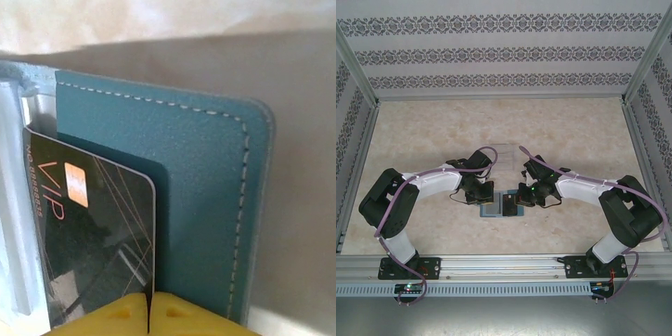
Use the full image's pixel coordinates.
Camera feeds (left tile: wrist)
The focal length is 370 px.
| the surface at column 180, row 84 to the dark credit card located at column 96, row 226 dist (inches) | 1.7 |
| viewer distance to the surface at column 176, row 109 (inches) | 3.0 |
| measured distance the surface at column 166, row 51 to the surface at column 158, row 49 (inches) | 0.1 |
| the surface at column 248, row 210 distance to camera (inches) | 2.9 |
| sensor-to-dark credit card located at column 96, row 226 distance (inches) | 3.8 |
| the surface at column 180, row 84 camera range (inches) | 3.4 |
